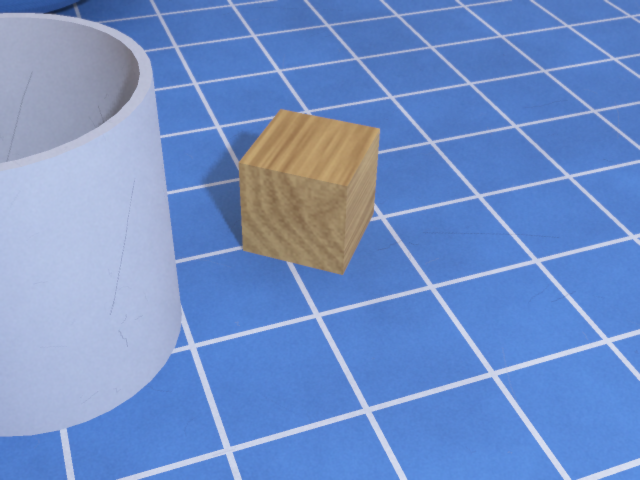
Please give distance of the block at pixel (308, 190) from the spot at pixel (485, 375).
Looks like 0.075 metres.
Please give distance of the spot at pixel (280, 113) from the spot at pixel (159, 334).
Looks like 0.090 metres.
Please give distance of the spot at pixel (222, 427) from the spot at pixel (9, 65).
Looks like 0.117 metres.
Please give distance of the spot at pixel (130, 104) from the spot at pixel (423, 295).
Looks like 0.115 metres.
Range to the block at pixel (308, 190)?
The depth is 0.247 metres.
